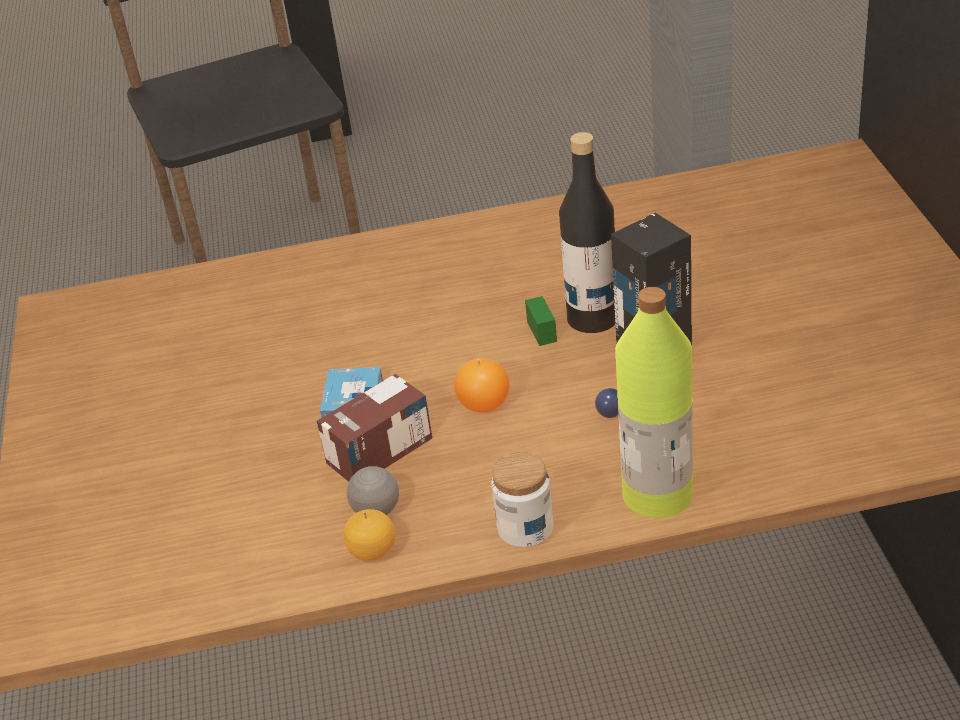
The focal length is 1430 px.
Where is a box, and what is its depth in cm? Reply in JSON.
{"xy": [375, 427], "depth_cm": 183.9}
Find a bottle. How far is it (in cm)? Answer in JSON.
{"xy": [587, 244], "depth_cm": 197.0}
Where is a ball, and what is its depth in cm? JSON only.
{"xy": [607, 403], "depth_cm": 189.5}
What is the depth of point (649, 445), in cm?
169.4
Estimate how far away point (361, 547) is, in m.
1.724
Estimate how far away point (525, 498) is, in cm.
169.7
